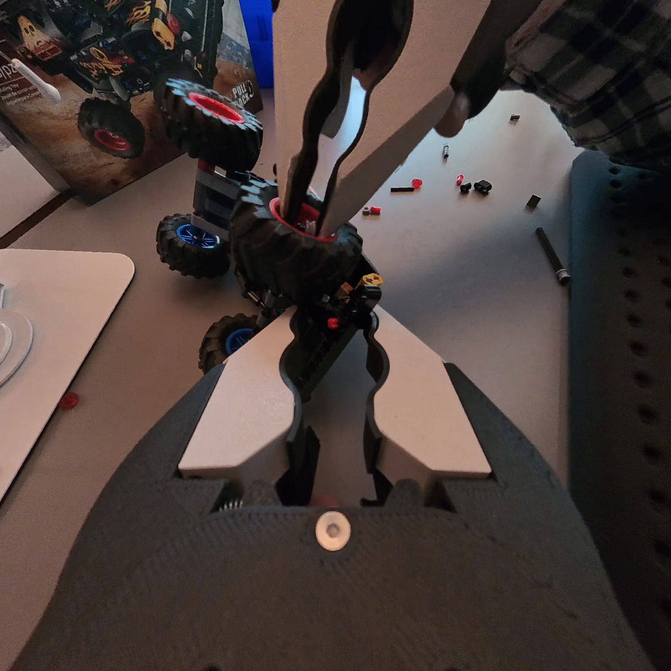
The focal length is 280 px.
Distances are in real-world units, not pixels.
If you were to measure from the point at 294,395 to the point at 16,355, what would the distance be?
255mm

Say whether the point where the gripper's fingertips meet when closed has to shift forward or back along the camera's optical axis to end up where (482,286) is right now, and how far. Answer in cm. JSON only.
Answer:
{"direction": "forward", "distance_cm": 7.4}

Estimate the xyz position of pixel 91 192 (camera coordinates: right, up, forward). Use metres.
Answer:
(-0.259, 0.151, 0.298)

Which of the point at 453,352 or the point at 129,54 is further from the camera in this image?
the point at 129,54

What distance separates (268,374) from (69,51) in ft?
1.167

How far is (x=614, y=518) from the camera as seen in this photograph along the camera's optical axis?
135mm

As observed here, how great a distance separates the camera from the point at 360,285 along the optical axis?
123mm

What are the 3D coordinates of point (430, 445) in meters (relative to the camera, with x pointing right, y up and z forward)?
(0.023, -0.026, 0.068)

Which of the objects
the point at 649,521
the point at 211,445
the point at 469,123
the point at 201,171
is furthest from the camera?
the point at 469,123

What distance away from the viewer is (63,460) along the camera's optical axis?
17.6cm

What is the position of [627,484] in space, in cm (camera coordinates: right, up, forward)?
(14.4, -7.4, 13.9)

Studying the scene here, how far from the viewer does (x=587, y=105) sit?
18.7cm

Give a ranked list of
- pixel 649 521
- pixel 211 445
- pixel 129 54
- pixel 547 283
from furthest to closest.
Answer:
pixel 129 54 > pixel 547 283 > pixel 649 521 > pixel 211 445

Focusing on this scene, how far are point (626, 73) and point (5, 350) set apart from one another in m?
0.450

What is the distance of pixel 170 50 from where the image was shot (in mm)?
286

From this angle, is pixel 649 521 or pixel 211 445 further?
pixel 649 521

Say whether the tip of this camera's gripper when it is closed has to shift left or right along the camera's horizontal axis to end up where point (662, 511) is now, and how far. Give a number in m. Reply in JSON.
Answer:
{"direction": "right", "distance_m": 0.153}

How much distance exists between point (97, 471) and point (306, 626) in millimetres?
198

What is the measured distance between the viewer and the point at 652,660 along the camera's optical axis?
0.109 metres

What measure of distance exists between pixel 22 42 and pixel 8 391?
267 mm

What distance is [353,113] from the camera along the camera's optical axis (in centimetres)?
34.2

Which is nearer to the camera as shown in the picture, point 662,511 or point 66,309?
point 662,511

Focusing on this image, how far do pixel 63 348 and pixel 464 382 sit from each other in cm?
27.7

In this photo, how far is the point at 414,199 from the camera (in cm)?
28.3

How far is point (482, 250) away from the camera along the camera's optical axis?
9.64 inches

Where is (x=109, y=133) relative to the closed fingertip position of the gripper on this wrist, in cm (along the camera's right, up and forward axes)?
(-22.8, 18.8, 13.2)

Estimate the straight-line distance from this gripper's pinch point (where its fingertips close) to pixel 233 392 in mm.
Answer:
82
